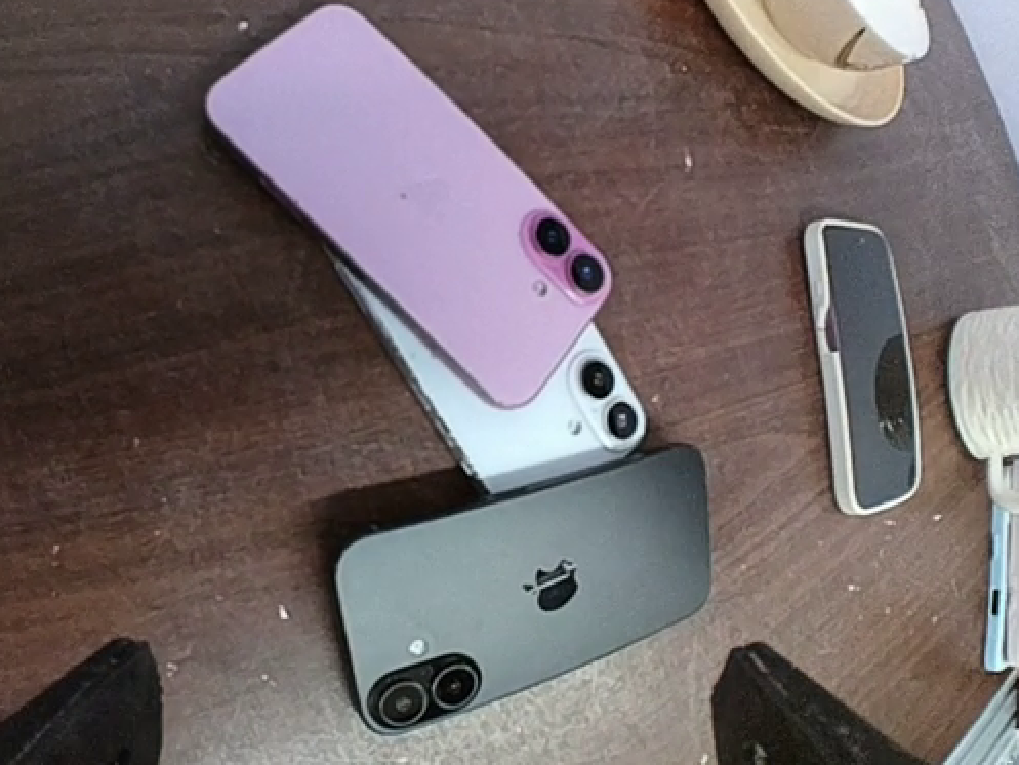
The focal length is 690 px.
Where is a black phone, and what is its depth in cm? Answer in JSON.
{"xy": [480, 601], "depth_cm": 20.8}
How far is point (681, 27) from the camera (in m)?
0.315
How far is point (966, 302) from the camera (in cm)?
39.0
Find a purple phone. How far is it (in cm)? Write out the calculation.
Pixel: (357, 140)
Edge pixels: (262, 48), (569, 345)
Size in pixels = √((569 - 262)² + (345 - 48)²) = 427 px
Actual size ≈ 14.4 cm
Distance from the camera = focal length · actual size / size in pixels = 690 · 14.4 / 427 = 23.3 cm
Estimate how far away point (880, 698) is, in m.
0.294
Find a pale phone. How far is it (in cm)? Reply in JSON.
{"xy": [862, 339], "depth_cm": 30.7}
